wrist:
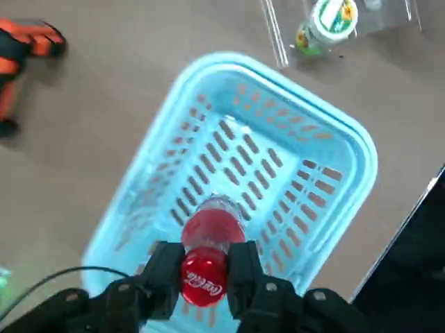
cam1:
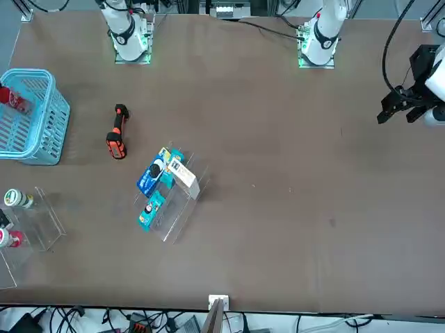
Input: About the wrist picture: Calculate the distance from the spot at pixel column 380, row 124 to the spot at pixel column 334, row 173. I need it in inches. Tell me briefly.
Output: Estimated: 7.5 in.
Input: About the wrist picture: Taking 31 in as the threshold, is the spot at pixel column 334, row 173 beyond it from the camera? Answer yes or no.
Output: No
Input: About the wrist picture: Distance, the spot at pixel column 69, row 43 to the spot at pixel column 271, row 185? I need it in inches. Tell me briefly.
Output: Somewhere around 15.9 in.
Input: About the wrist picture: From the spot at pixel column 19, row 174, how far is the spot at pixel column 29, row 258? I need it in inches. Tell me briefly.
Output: Straight line: 6.1 in.
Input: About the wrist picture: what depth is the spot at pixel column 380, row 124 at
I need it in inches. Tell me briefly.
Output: 17.6 in or so.
